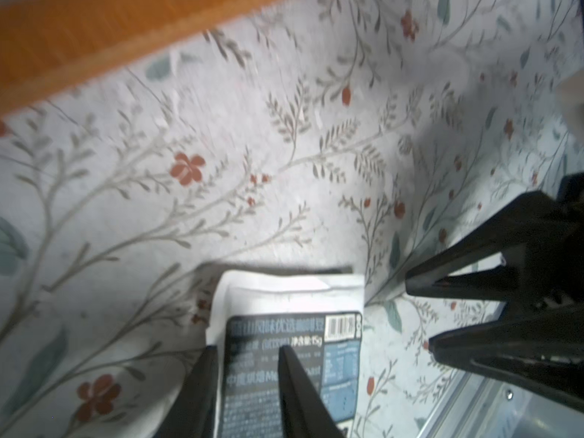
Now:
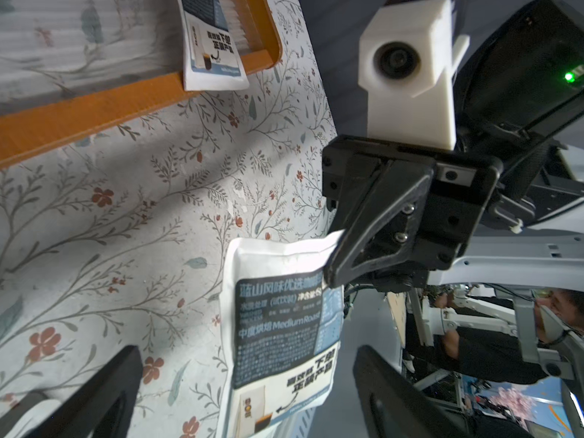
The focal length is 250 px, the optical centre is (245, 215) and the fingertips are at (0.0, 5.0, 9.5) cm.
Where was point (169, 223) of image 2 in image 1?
[289, 213]
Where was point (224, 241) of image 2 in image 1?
[373, 242]
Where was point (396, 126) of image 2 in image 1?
out of view
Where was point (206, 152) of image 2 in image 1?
[359, 88]
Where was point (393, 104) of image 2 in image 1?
out of view
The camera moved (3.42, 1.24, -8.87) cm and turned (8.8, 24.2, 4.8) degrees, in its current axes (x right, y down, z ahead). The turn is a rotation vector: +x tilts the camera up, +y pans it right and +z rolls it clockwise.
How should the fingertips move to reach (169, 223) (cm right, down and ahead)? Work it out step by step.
In image 1: (289, 213)
Lens distortion: small
With the camera's turn undone = (289, 213) rotated by (-8.8, -24.2, -4.8) degrees = (183, 253)
Parallax in y = 253 - 223 = 30 px
Pixels from centre = 253 - 215 = 38 px
Depth = (focal length * move down - pixels from centre * move ahead) / parallax = (250 * 1.24 - 38 * (-8.87)) / 30 = (310 - (-337.06)) / 30 = 647.06 / 30 = 21.6 cm
Right of the camera = (x - centre x) * depth / focal length = (169 - 245) * 21.6 / 250 = -6.6 cm
Down from the camera = (y - centre y) * depth / focal length = (223 - 215) * 21.6 / 250 = 0.7 cm
From the fingertips = (right, down, depth) - fingertips = (-6.6, 0.7, 21.6) - (0.0, 5.0, 9.5) = (-6.6, -4.3, 12.1) cm
Between the fingers? no
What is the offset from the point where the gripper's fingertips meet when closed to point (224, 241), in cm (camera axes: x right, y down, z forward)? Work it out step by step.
In image 1: (373, 242)
Lens distortion: small
With the camera's turn undone = (373, 242) rotated by (-8.8, -24.2, -4.8) degrees = (262, 271)
Parallax in x = 262 - 224 = 38 px
Pixels from centre = 262 - 245 = 17 px
Depth = (focal length * move right - pixels from centre * move ahead) / parallax = (250 * 3.42 - 17 * (-8.87)) / 38 = (855 - (-150.79)) / 38 = 1005.79 / 38 = 26.5 cm
Right of the camera: about -2.2 cm
Down from the camera: about 2.6 cm
From the fingertips = (right, down, depth) - fingertips = (-2.2, 2.6, 26.5) - (0.0, 5.0, 9.5) = (-2.2, -2.4, 17.0) cm
Between the fingers? no
